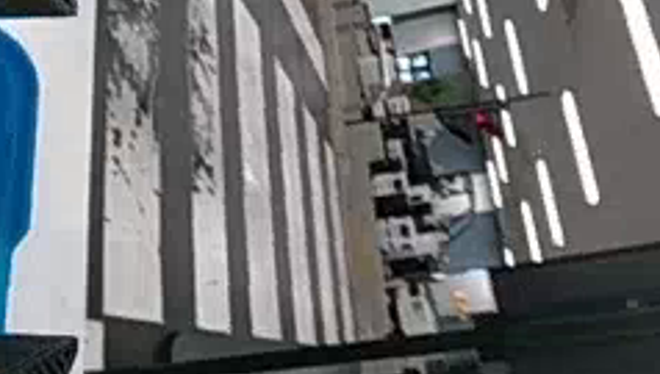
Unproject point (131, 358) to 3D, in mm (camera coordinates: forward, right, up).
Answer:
(1999, -670, -579)

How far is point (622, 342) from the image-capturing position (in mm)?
1452

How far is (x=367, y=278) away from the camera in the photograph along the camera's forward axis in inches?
293.33

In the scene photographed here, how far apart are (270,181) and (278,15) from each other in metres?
1.823

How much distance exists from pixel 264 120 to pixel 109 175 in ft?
7.292

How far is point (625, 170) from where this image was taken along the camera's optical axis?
5.343m

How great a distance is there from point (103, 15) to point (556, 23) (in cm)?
584.6

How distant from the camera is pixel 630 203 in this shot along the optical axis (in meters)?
5.317

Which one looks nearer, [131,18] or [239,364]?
[239,364]

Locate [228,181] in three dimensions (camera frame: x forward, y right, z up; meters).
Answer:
(3.238, -0.554, 0.031)

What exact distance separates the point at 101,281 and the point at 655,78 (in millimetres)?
3954

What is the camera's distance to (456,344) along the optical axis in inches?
57.29

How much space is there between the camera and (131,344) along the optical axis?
2010 mm

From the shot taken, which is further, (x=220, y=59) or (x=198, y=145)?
(x=220, y=59)

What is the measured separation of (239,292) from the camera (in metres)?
3.146

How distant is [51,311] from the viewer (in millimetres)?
471

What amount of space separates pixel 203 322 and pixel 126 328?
659 millimetres

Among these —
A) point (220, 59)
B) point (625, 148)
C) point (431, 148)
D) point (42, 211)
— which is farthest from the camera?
point (431, 148)

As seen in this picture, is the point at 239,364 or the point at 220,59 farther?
the point at 220,59

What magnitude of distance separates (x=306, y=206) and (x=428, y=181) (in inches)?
224.91

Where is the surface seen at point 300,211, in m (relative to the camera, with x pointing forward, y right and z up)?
(4.801, -0.242, -0.197)

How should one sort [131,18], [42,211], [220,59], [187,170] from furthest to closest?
1. [220,59]
2. [187,170]
3. [131,18]
4. [42,211]

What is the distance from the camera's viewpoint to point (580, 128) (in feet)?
21.333
